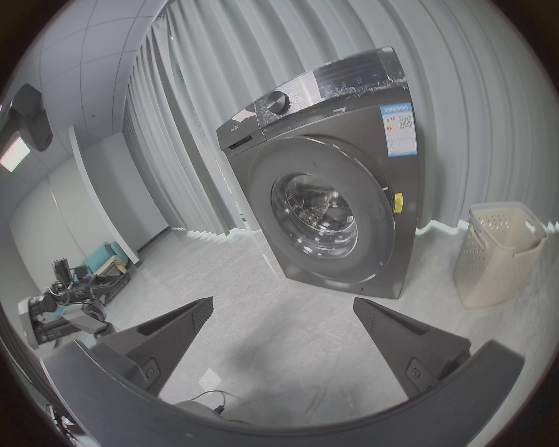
**Give me the range from the camera to the point at [236, 205]. (in cm) No need to be exact.**
~147 cm

**depth from camera for the point at [406, 257]
(in cm) No need to be exact.**
~39 cm

**Of the two, the point at [242, 280] and the point at [161, 181], which is closest to the camera?**
The point at [242, 280]

**At what distance from the camera does the point at [415, 212] appear in cm? No need to be exact.**
~31 cm

**Please report the distance between the lens and the point at [369, 159]. (in cm) No need to be exact.**
~31 cm

**The point at [201, 248] — depth in cm? No need to be exact.**
~172 cm

